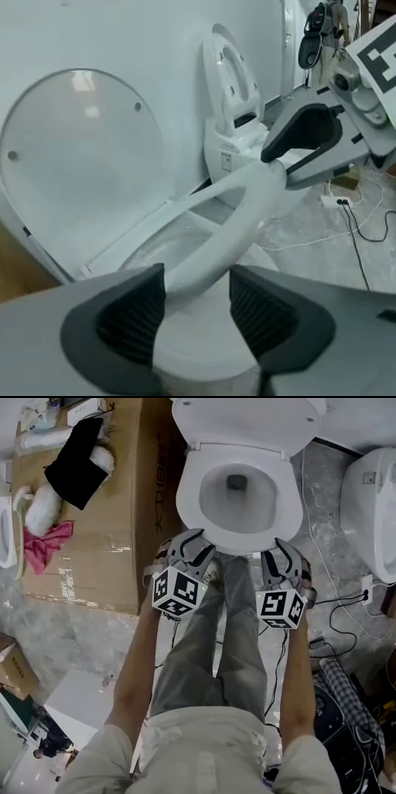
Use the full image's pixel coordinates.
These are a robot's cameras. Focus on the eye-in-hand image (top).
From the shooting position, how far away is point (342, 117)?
0.137m

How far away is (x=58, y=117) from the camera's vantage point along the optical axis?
244 mm

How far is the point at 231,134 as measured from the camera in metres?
0.828

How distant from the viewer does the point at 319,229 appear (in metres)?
0.896

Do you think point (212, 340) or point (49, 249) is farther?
point (212, 340)

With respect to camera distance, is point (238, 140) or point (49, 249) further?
point (238, 140)

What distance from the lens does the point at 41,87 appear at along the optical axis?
20.4 cm

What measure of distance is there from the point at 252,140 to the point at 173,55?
0.574 m

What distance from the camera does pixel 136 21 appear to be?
434 millimetres

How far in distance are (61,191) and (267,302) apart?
14.46 inches

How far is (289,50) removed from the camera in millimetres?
2089

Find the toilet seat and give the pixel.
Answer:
(230, 222)

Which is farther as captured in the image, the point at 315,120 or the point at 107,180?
the point at 107,180

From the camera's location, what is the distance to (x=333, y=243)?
817mm

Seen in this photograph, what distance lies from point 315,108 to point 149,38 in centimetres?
69.1

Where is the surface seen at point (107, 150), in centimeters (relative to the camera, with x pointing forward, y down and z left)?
(34.2, -9.9, 19.2)

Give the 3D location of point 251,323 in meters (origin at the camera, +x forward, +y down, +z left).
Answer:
(0.081, 0.065, -0.027)

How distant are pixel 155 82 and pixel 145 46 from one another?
14.7cm
